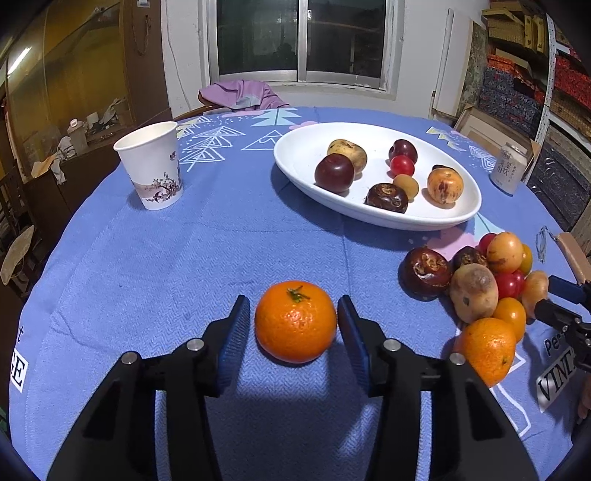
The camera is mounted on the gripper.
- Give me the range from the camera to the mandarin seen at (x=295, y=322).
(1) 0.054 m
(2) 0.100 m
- 2
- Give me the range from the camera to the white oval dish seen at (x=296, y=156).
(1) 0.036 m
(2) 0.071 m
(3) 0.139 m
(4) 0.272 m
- 4
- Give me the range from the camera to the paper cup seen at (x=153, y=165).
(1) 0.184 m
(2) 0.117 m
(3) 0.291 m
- 1
